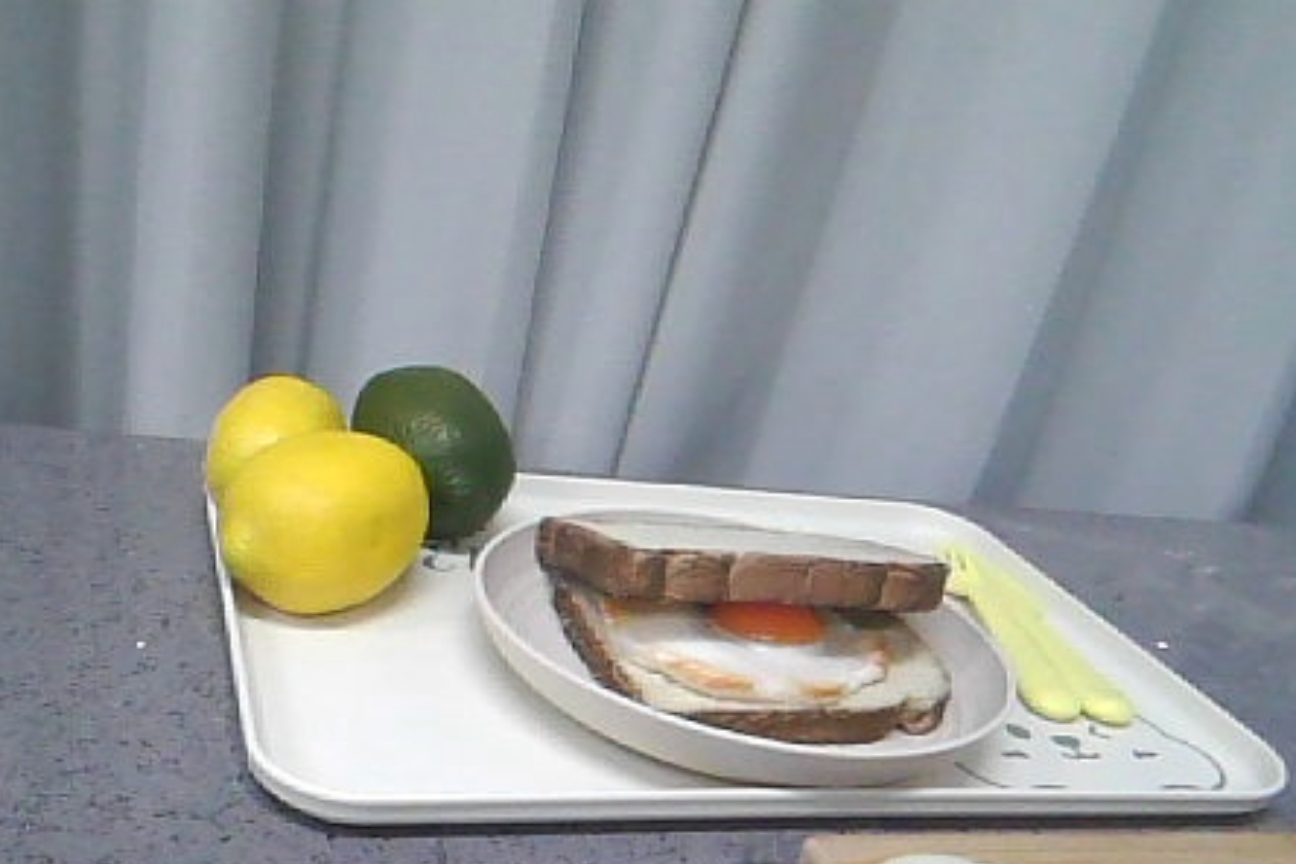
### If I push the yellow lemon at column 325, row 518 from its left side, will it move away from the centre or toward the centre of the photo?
toward the centre

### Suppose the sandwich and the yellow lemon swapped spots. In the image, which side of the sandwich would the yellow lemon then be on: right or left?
right

